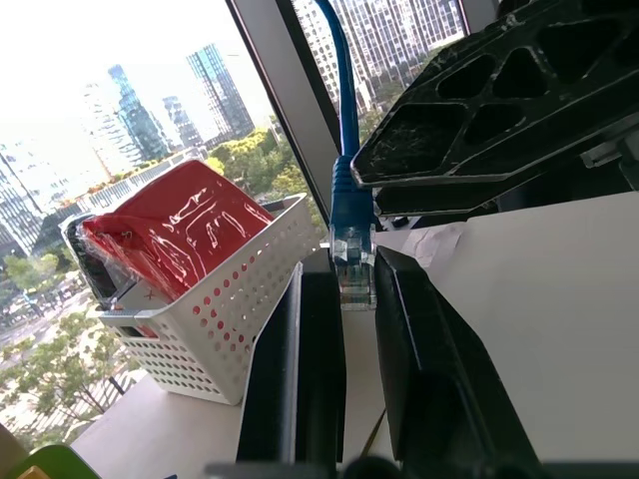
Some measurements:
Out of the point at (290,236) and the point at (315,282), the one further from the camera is the point at (290,236).
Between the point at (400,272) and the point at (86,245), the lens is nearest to the point at (400,272).
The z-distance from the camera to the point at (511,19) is 7.4 cm.
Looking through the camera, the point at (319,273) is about 8.1 cm away.
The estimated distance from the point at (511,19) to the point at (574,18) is 1.1 cm.
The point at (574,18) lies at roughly 7.0 cm from the camera.
